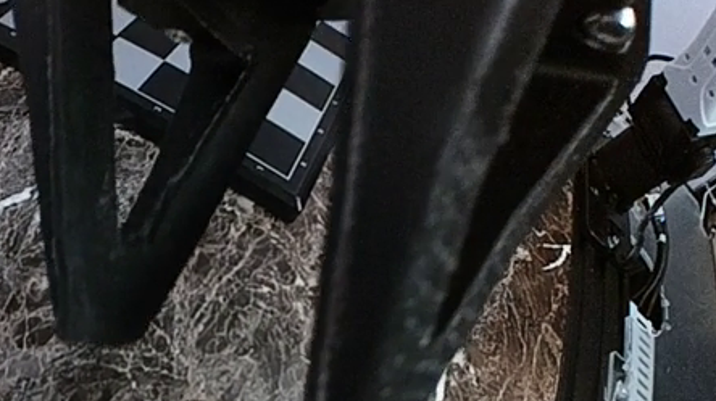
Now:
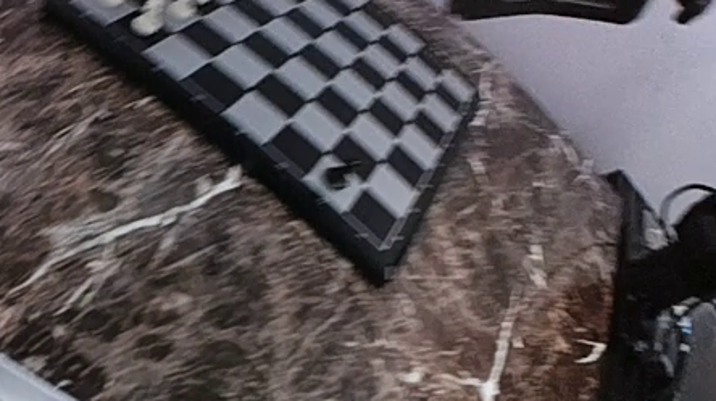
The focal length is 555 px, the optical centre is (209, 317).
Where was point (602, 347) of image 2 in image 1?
[568, 249]
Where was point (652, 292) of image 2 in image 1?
[617, 183]
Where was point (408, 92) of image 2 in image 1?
hidden
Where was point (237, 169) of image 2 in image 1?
hidden
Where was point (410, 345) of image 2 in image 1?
hidden
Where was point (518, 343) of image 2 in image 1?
hidden
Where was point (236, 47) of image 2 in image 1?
out of view
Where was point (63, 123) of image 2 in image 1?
out of view
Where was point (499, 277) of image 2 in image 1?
hidden
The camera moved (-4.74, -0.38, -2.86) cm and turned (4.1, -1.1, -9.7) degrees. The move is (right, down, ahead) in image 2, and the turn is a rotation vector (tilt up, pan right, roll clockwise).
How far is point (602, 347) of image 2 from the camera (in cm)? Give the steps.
Match in image 1: (568, 249)
Lens distortion: too large to triangulate
Depth by eye ≈ 41.0 cm
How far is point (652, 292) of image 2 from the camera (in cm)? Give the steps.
Match in image 1: (617, 183)
Lens distortion: too large to triangulate
Depth by eye ≈ 43.4 cm
